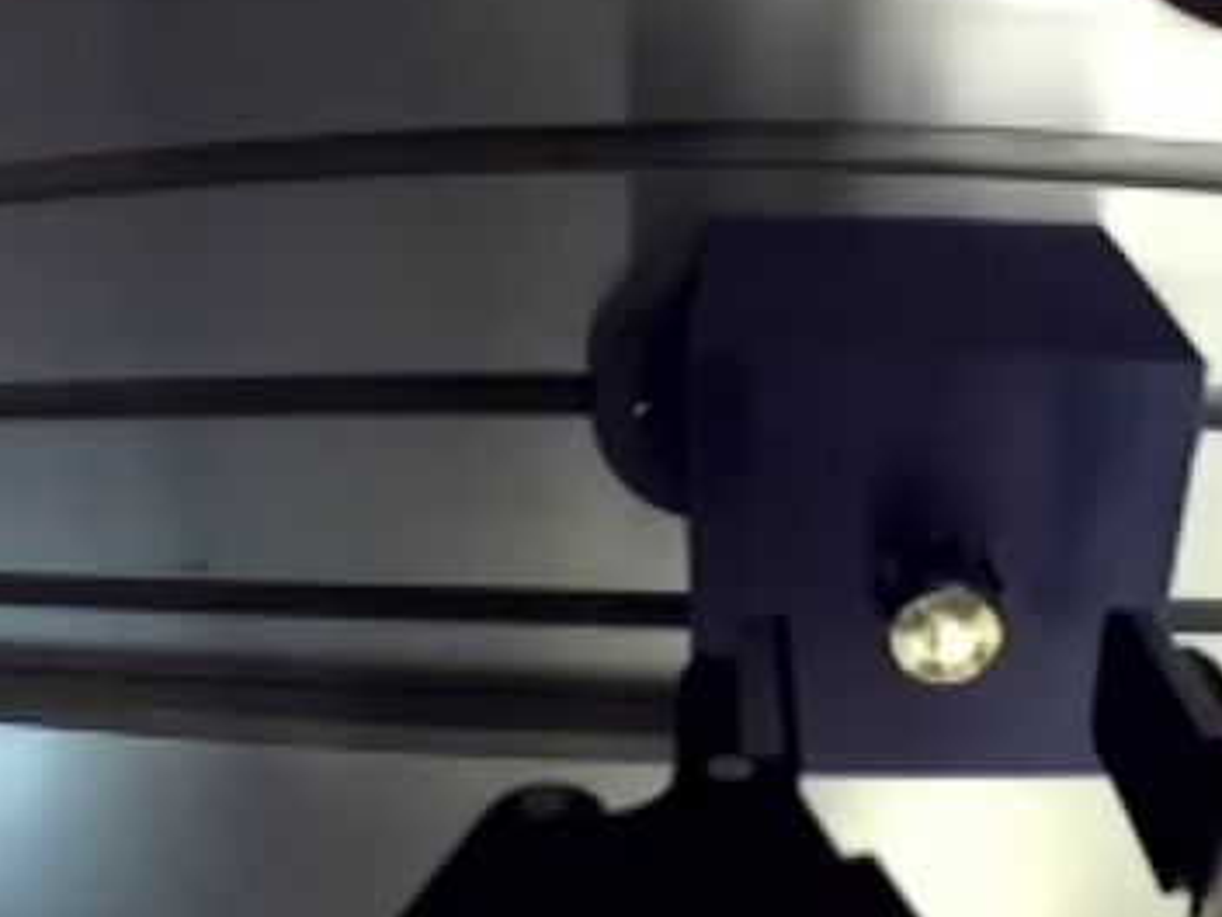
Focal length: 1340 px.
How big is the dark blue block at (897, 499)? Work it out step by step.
Physical size ≈ 9.7 cm
Endpoints: (897, 217), (897, 772)
Size in pixels = 772 - 217 = 555 px
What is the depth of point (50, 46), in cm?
22.9
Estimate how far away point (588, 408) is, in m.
0.266
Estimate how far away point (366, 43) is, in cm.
22.9
